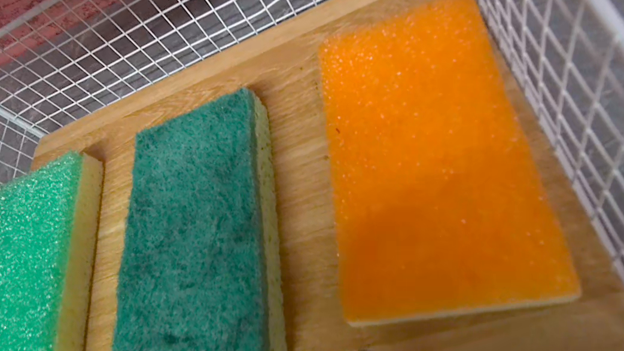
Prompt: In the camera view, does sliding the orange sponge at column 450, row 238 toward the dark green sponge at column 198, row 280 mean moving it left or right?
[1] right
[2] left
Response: 2

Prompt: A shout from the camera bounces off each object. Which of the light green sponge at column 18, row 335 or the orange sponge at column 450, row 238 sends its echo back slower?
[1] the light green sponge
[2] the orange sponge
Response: 1

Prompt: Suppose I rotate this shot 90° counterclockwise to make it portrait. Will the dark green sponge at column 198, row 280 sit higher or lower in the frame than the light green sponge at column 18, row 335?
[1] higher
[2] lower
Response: 1

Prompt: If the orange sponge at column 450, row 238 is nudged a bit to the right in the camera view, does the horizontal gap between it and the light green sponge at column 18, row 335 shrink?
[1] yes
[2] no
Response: 2

